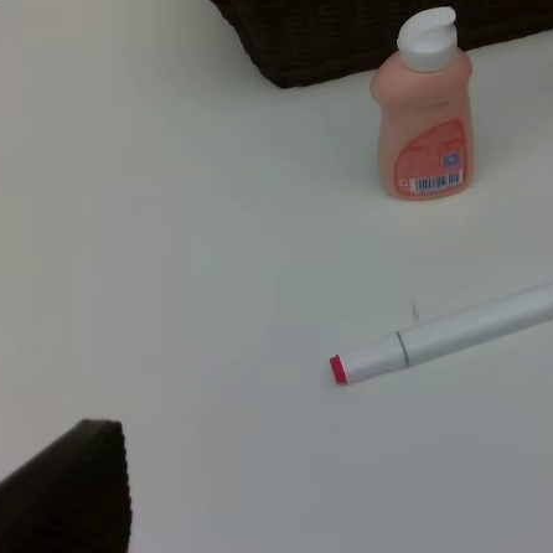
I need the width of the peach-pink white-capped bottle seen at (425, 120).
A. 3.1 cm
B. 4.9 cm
B

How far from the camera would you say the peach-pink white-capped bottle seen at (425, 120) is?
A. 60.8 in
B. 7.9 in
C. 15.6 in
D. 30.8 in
C

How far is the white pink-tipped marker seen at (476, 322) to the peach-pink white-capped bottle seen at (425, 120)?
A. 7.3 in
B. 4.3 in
B

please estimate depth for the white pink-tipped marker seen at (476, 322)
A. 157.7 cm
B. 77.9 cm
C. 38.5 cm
C

